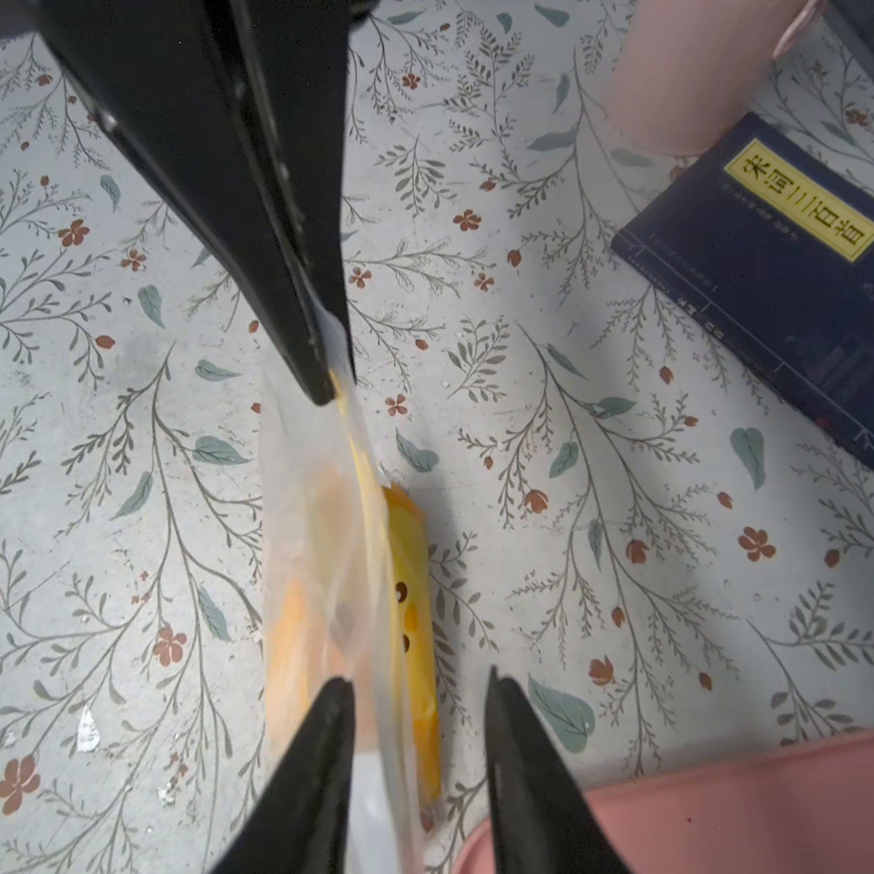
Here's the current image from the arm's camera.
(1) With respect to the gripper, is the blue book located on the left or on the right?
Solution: right
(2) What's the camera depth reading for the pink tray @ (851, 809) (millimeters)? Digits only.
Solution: 211
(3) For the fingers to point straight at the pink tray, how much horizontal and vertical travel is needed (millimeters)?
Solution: right: 173, then down: 141
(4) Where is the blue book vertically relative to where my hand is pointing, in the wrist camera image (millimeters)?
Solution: up: 9
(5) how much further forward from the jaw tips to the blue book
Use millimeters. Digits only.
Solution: 218
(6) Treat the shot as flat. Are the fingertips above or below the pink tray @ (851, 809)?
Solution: above
